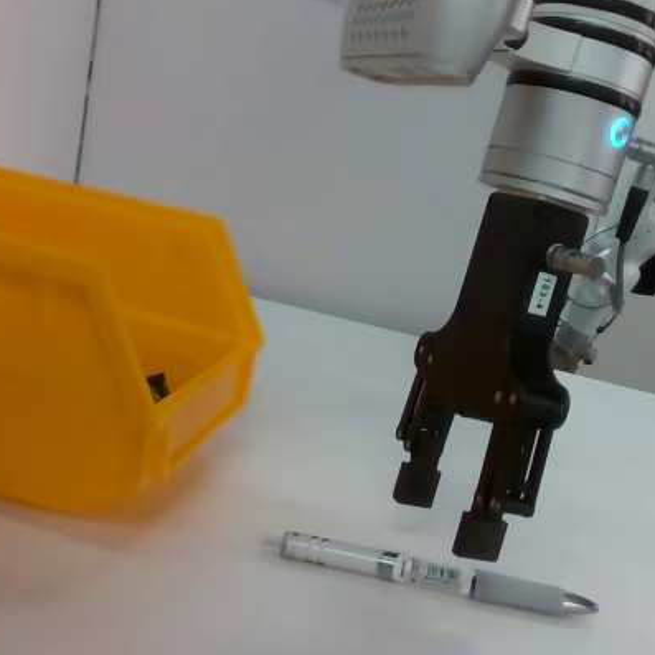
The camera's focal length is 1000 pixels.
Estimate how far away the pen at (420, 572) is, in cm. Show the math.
Actual size ≈ 14.6 cm
Edges: (266, 539), (596, 611)
Apparent size = √((596 - 266)² + (611 - 539)²) = 338 px
Distance from the camera = focal length · actual size / apparent size = 1000 · 14.6 / 338 = 43.2 cm
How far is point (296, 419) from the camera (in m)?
0.594
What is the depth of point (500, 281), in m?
0.400
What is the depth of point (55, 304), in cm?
40.6
